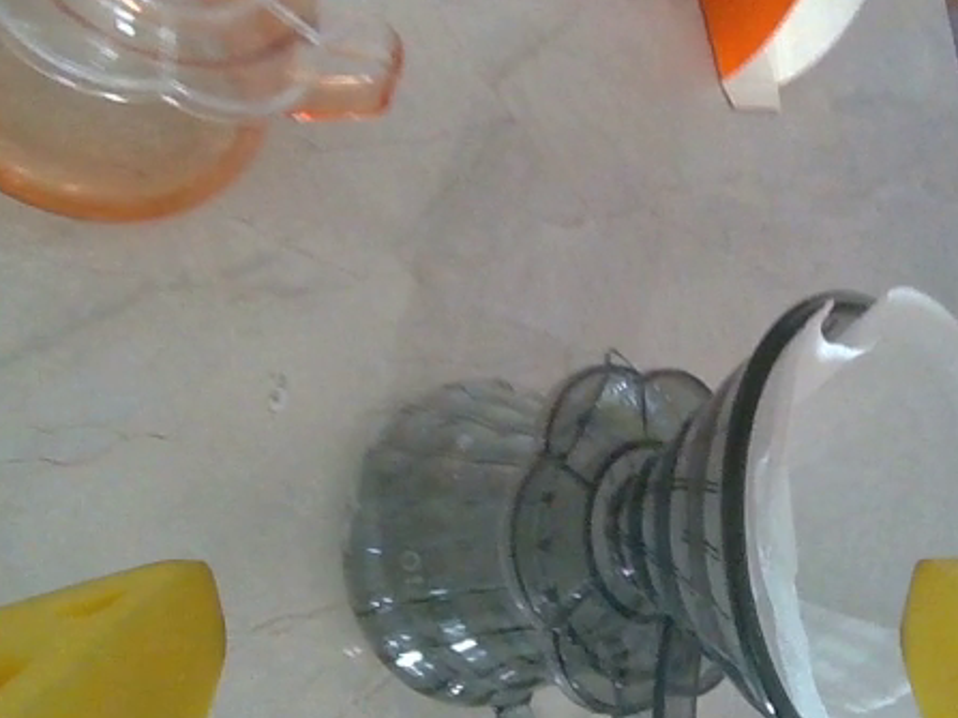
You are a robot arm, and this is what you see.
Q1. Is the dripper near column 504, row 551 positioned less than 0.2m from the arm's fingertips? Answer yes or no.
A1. yes

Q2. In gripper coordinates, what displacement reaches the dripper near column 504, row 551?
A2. left 0.013m, down 0.082m and forward 0.095m

